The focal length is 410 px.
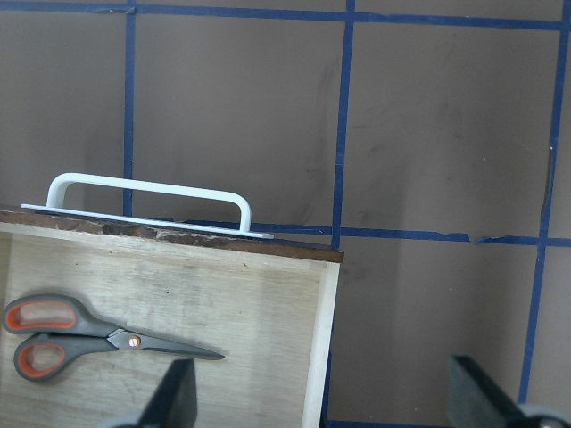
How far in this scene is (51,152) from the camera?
48.1 cm

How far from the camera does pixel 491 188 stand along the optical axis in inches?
18.81

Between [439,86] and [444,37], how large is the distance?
0.174ft

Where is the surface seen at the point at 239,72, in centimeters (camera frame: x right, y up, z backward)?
(-5.3, 16.1, -46.7)

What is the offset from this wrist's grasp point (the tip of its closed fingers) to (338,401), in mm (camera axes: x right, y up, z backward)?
(51, -171, -348)

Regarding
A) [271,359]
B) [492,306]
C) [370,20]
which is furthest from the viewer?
[492,306]

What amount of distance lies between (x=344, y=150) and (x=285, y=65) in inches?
4.56

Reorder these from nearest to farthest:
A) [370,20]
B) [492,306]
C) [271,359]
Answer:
[271,359] → [370,20] → [492,306]

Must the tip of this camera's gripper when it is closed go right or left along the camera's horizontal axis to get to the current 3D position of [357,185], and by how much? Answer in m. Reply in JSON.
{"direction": "right", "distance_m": 0.069}

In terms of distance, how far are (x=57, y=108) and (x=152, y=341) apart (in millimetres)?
295

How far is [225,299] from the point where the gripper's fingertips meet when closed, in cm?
22.9

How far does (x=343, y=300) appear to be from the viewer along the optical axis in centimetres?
49.5

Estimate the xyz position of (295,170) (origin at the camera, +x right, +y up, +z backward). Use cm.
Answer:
(1.0, 5.2, -48.0)

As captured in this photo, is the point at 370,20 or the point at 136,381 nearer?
the point at 136,381

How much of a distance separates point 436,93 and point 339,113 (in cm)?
11.1

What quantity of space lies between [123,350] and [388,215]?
31.4 centimetres

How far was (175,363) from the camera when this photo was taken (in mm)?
139

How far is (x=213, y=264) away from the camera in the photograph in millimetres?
376

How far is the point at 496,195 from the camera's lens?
47.9 cm

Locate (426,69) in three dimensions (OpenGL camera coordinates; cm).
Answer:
(15.7, 16.4, -46.3)

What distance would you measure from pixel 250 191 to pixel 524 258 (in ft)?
1.086

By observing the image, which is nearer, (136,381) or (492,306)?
(136,381)

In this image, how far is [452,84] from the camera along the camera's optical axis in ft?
1.525

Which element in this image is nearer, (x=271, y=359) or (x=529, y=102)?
(x=271, y=359)

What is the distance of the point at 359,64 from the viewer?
46.4cm

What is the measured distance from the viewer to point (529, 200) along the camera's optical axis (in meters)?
0.479

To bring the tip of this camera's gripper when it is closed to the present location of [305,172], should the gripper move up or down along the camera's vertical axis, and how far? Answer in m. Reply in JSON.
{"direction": "up", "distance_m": 0.108}
